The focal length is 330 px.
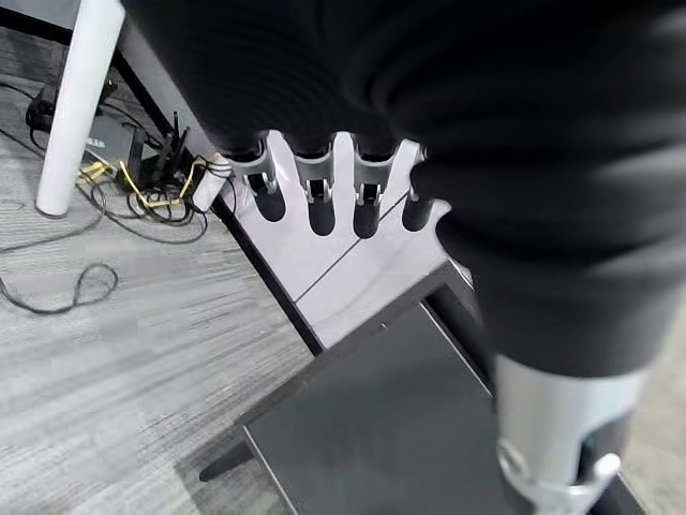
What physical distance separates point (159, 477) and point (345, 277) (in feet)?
1.77

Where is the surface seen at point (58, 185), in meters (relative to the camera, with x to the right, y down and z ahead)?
(-0.552, -0.178, 0.633)

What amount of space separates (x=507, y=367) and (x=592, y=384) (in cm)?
1.7

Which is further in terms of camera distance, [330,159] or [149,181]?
[149,181]

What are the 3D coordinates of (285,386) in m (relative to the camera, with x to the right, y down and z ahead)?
(-0.077, 0.134, 0.409)

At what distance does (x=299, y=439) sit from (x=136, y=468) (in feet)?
1.08

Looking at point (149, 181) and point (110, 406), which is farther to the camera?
point (149, 181)

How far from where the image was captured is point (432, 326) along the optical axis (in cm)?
30.0

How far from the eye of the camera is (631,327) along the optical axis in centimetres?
6.3

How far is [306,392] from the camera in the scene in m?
0.39

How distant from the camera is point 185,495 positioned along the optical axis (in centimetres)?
56.0

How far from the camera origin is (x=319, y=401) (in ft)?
1.24

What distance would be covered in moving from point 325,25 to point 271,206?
0.398 ft

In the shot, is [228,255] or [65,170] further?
[228,255]

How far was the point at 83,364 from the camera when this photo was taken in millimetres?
568

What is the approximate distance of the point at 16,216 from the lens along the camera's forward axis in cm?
62.5

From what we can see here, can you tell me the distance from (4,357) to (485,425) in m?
0.67

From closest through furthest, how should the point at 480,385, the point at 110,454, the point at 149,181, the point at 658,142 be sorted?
the point at 658,142, the point at 480,385, the point at 110,454, the point at 149,181

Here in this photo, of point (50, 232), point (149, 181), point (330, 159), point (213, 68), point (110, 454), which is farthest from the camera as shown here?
point (149, 181)

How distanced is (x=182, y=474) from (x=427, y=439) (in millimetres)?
477

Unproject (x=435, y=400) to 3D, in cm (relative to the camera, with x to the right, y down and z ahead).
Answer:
(8.1, 11.4, 30.9)

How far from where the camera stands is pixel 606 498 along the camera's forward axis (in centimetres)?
25.4

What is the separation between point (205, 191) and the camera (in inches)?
36.18
